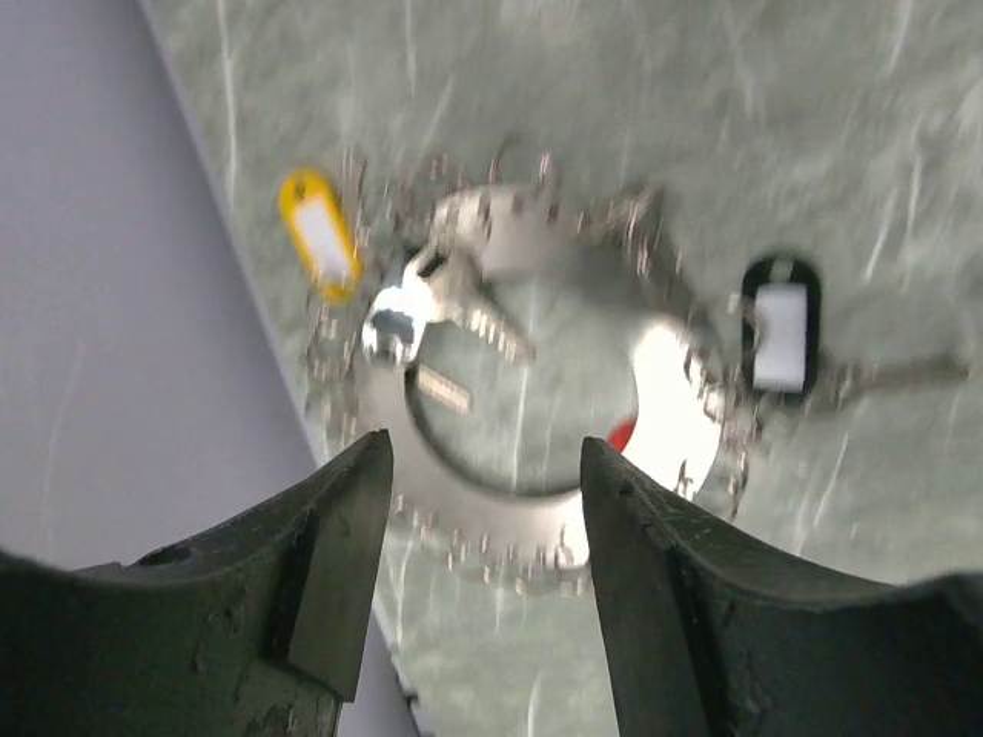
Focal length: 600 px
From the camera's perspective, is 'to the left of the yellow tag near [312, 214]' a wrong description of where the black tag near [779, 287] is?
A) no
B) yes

B) yes

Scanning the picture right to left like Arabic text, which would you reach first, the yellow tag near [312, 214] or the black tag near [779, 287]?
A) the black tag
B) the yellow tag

A) the black tag

